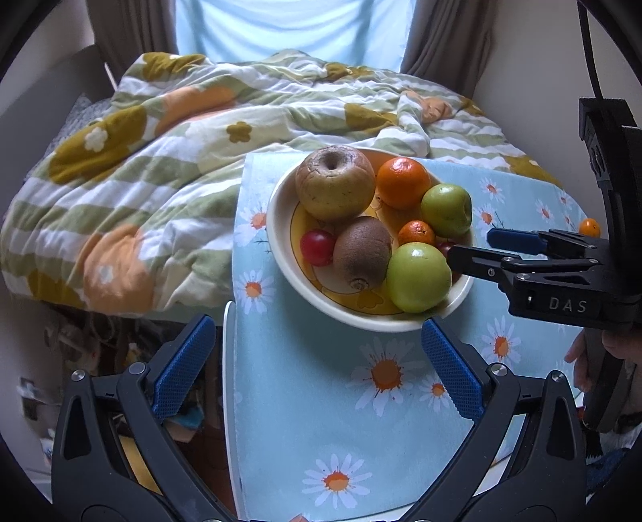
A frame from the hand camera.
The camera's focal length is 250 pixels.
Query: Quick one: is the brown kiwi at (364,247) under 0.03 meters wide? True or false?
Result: False
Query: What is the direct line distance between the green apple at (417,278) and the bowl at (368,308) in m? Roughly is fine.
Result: approx 0.05 meters
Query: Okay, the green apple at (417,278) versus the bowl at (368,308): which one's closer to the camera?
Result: the green apple
